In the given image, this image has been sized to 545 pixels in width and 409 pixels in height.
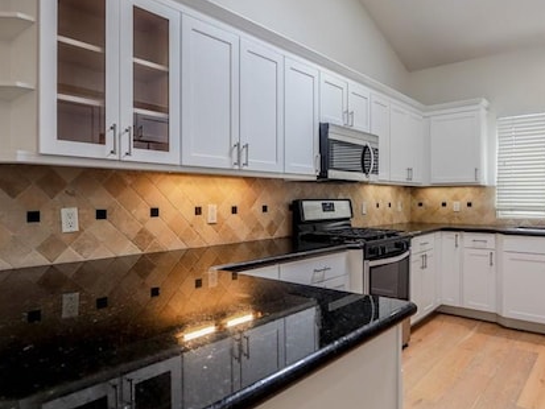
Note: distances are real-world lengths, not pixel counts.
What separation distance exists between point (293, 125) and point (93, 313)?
194 cm

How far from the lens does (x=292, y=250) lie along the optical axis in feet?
8.04

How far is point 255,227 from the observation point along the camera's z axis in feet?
9.58

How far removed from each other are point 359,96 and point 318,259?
1653 millimetres

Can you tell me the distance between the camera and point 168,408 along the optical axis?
607mm

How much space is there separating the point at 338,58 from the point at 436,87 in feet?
5.34

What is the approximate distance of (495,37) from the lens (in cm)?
389

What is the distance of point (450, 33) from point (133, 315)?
13.9 ft

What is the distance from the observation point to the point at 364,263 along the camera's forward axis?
2.71 meters

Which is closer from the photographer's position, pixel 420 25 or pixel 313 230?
pixel 313 230

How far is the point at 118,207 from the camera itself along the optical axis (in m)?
2.17

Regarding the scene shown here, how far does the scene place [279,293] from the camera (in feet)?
4.27

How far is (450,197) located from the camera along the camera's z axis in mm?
4501

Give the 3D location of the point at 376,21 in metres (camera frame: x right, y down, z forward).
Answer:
(1.13, -1.97, 4.18)

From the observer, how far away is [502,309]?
358 centimetres

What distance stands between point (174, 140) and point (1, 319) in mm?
1158

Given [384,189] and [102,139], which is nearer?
[102,139]

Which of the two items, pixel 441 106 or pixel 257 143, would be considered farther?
pixel 441 106

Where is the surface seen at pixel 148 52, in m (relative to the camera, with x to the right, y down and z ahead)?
(-0.60, -0.74, 1.99)

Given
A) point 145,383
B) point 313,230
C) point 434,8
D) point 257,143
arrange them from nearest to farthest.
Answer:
point 145,383 < point 257,143 < point 313,230 < point 434,8

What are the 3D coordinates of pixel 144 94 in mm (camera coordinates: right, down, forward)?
(-609, -533, 1975)

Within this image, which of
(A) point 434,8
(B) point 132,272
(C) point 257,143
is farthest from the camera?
(A) point 434,8

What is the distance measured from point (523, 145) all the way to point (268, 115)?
9.86 ft
